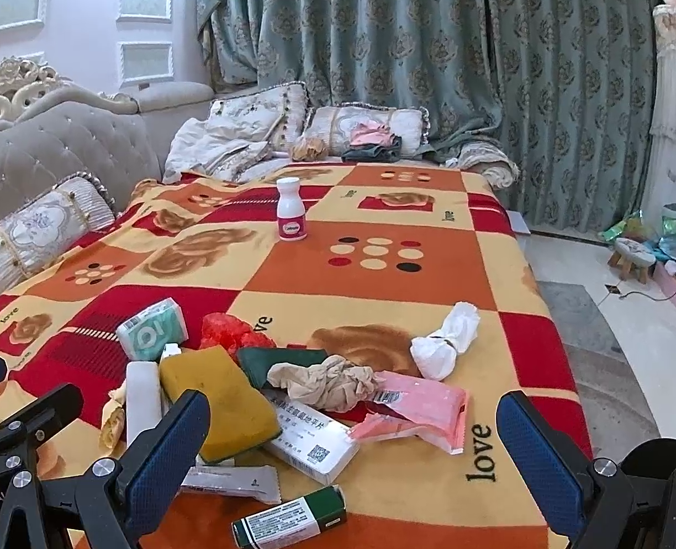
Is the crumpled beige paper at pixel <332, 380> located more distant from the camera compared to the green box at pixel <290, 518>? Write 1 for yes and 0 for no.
1
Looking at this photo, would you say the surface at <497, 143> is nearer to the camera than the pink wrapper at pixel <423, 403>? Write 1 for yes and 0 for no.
0
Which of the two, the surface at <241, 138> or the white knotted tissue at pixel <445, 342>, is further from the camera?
The surface at <241, 138>, by depth.
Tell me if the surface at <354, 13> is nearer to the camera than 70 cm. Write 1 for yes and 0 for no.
0
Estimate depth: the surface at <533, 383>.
0.282 m.
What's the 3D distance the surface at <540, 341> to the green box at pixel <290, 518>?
Around 0.316 m, point to point.
